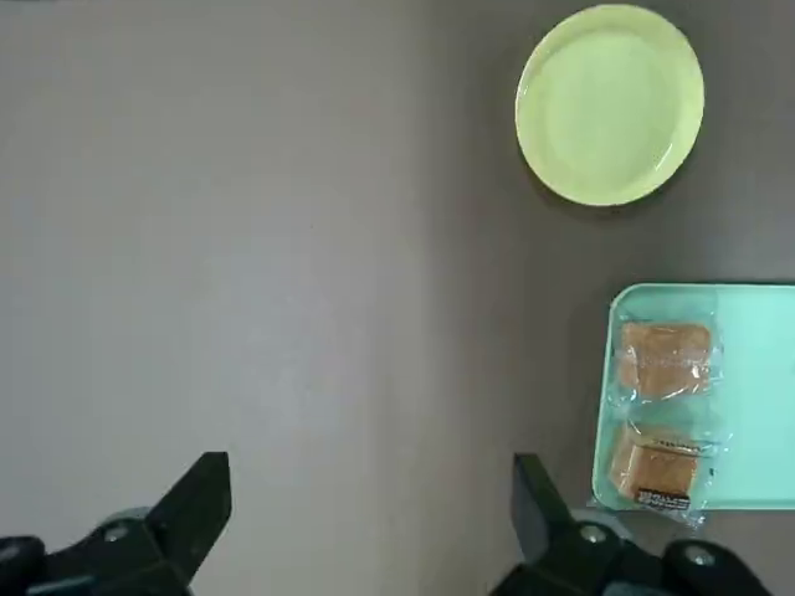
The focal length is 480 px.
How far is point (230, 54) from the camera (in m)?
0.47
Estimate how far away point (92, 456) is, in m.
0.54
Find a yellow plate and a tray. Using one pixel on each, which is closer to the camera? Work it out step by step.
Yellow plate: at (611, 86), depth ~ 47.4 cm
Tray: at (754, 478), depth ~ 56.5 cm
Depths: 47.4 < 56.5
Closer to the camera: yellow plate
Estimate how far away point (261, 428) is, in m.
0.54
